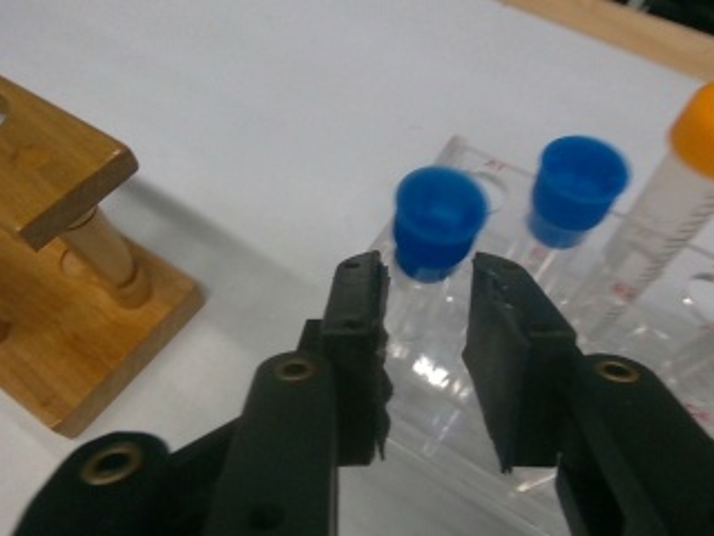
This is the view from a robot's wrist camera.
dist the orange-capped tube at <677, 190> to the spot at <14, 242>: 23.1 cm
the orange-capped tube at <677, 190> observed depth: 10.5 cm
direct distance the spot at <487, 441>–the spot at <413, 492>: 3.2 cm
